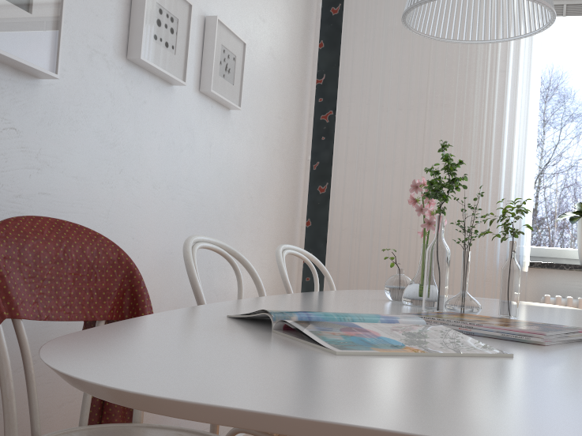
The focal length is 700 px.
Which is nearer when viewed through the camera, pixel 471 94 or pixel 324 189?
pixel 471 94

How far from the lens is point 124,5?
1991 mm

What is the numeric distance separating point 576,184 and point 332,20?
1604mm

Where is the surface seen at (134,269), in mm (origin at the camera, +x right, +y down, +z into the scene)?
(-338, 112, 1506)

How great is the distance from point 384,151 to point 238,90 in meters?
1.22

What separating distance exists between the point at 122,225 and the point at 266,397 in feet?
5.14

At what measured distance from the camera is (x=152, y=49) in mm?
2075

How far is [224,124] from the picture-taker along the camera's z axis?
9.03 ft

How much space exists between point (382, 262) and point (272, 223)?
2.22ft

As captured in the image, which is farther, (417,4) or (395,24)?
(395,24)

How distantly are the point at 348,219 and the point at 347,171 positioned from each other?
0.26 metres

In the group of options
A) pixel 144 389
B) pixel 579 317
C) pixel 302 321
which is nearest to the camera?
pixel 144 389

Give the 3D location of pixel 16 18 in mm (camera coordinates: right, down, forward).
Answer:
(-581, -423, 1489)

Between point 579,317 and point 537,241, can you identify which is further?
point 537,241

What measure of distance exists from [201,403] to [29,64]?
1.23 metres

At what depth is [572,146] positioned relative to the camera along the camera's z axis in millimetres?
3778

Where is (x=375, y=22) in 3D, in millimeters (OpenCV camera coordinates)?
(450, -1042, 3772)

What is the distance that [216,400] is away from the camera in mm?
532

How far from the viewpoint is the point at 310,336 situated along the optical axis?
89 cm

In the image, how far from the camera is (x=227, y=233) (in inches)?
112

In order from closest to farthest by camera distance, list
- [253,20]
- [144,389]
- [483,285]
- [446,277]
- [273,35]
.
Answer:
1. [144,389]
2. [446,277]
3. [253,20]
4. [273,35]
5. [483,285]

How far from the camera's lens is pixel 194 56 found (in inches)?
96.7

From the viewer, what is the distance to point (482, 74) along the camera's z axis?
3.60 meters
